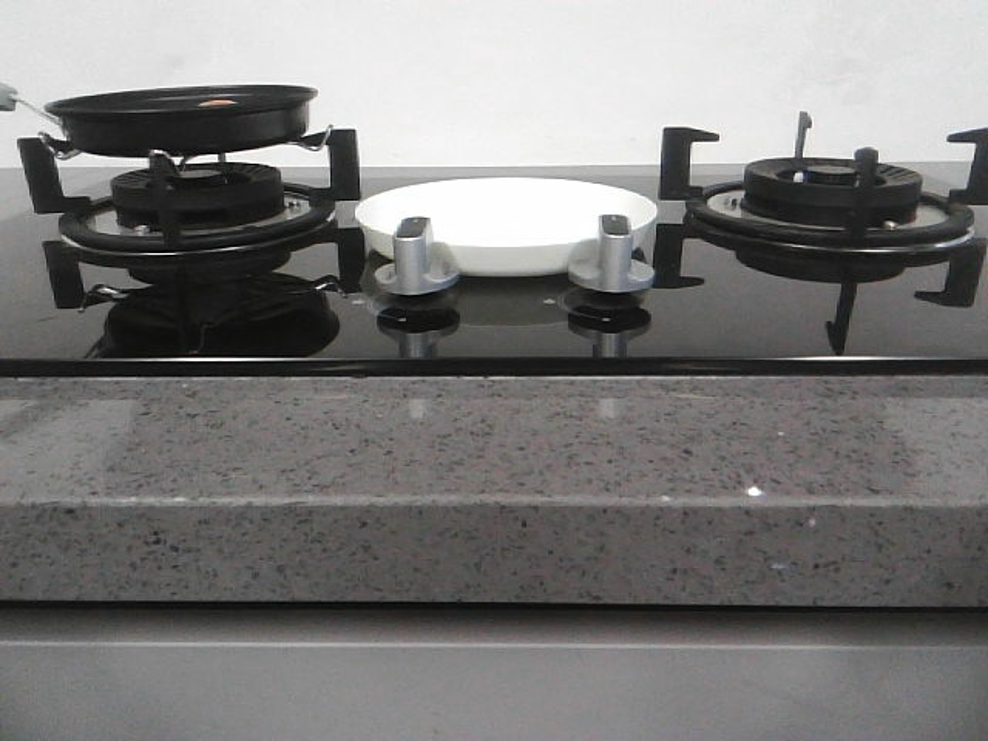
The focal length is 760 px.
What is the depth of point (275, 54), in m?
0.755
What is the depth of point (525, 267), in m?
0.393
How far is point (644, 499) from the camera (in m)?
0.232
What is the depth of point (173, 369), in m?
0.315
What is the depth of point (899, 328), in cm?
84.1
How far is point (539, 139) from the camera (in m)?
0.776
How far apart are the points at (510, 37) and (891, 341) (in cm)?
53.1
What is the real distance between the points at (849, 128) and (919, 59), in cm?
8.6
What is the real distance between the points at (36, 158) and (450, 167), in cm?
39.1
